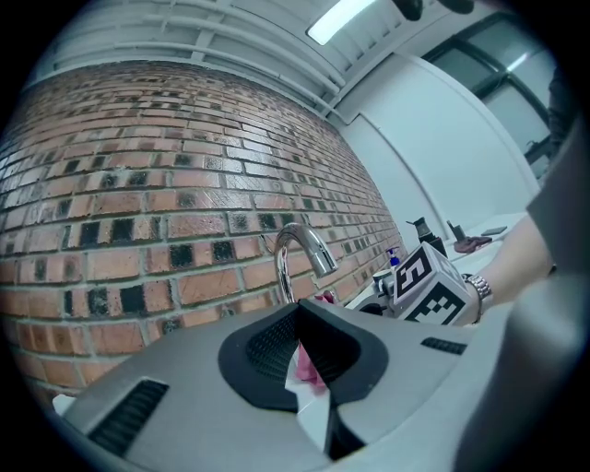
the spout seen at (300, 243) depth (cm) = 14.6
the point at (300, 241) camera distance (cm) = 14.6
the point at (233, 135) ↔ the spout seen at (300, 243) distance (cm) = 48.3
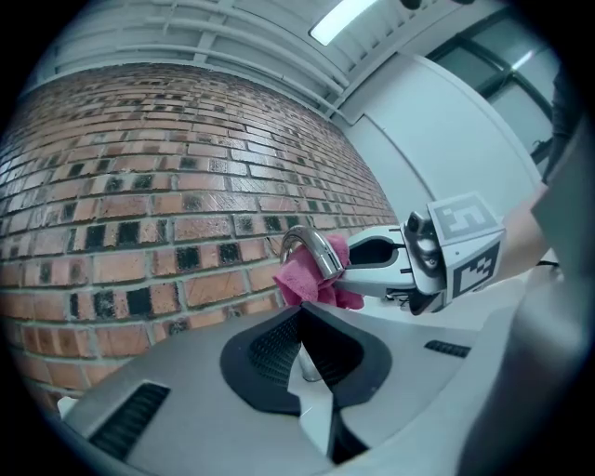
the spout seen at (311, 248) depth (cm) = 14.1
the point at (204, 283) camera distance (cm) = 21.6
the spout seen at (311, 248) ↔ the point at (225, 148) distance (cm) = 42.6
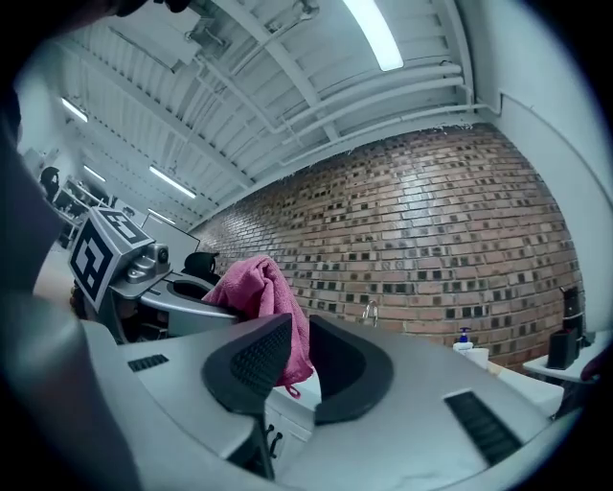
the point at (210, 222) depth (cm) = 293.8
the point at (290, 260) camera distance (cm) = 110.6
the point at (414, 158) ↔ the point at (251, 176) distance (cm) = 245.5
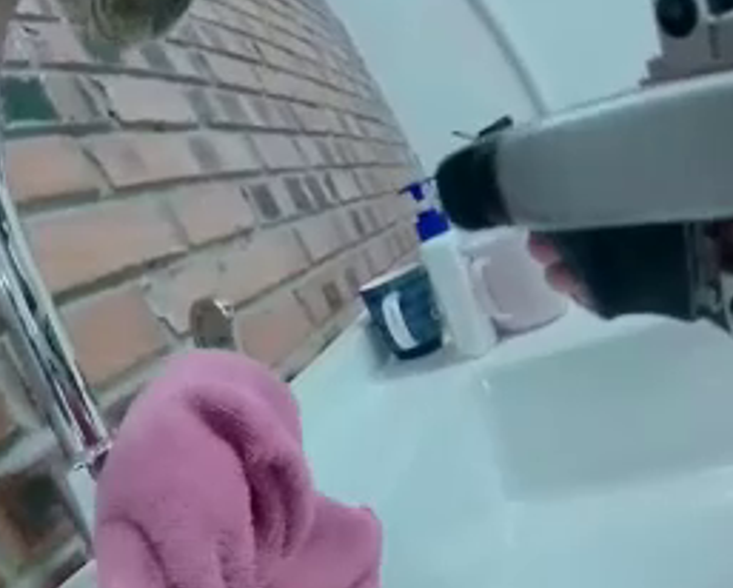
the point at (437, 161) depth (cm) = 140.1
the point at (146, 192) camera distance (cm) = 31.6
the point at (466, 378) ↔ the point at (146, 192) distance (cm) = 31.5
